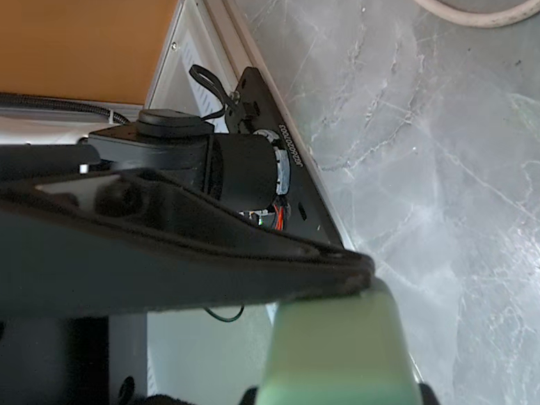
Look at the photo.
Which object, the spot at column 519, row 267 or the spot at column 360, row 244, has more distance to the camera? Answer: the spot at column 360, row 244
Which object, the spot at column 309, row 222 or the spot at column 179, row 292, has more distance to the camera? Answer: the spot at column 309, row 222
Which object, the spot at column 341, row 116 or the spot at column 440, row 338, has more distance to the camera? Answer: the spot at column 341, row 116
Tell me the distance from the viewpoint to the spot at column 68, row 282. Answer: ~95 millimeters
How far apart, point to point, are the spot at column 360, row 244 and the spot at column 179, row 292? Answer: ~250 millimeters
